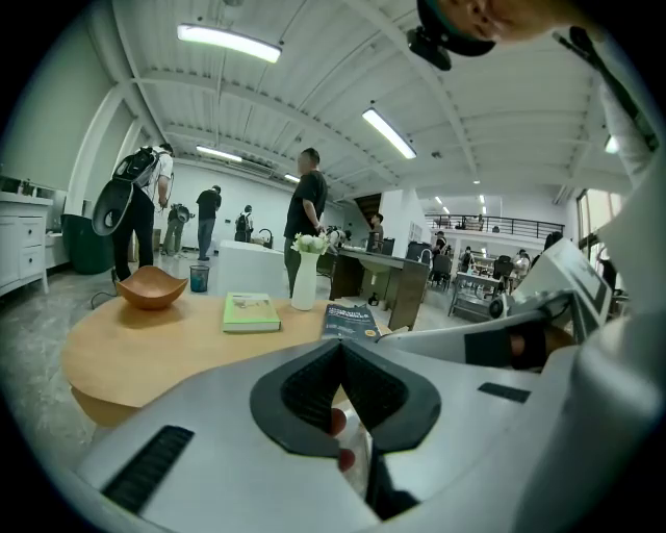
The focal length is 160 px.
Input: Identify whichever of the table at column 406, row 287 and the surface at column 362, row 277 lies farther from the camera. Return JSON.
Output: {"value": "surface at column 362, row 277"}
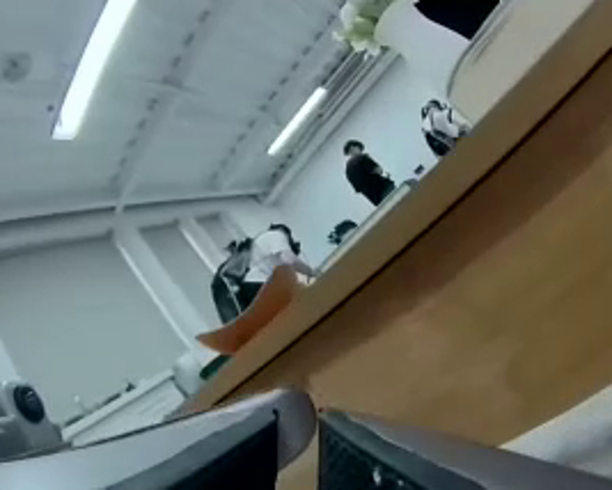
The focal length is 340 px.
Input: Identify whichever of the surface at column 120, row 459 and the surface at column 532, row 291 lies farther from the camera. Return JSON.
Output: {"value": "surface at column 532, row 291"}
